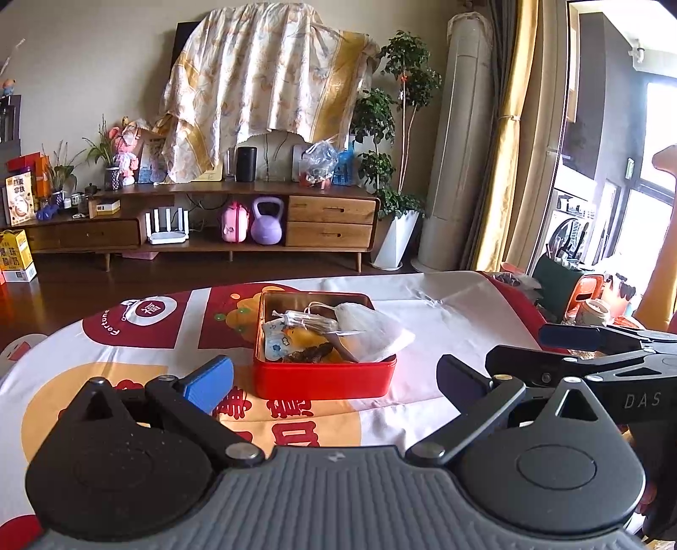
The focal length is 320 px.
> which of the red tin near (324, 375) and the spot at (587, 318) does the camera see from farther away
spot at (587, 318)
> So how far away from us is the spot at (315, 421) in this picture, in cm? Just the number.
35.7
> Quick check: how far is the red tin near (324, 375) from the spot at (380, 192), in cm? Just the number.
162.2
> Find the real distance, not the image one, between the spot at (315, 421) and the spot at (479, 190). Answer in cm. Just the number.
182.8
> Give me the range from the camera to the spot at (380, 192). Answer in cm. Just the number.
183.7
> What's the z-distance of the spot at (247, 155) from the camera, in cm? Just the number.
172.0
